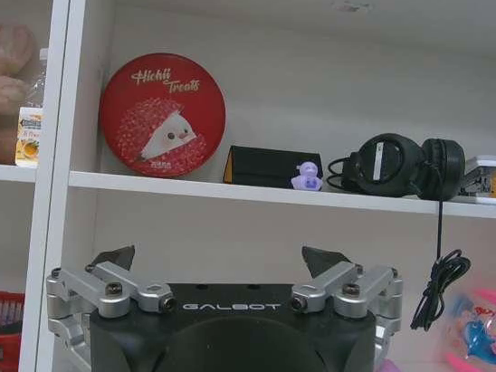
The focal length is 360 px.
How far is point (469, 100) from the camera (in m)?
0.78
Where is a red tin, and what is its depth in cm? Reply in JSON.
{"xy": [161, 115], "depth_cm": 60.8}
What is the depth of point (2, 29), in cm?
59.5
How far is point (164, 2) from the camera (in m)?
0.65
